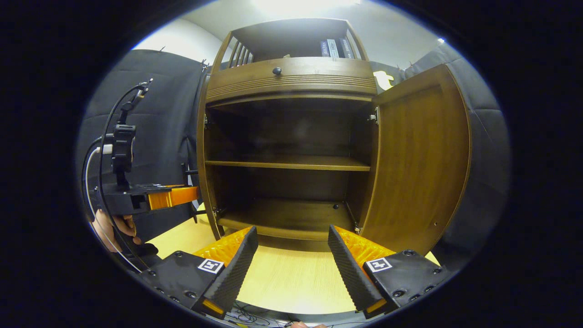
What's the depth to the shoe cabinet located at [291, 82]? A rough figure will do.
34 cm
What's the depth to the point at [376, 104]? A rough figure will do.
30 cm
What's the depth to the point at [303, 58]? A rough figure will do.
32 cm
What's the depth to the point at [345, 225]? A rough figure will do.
51 cm
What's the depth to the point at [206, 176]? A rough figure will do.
45 cm
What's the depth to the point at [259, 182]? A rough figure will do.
80 cm
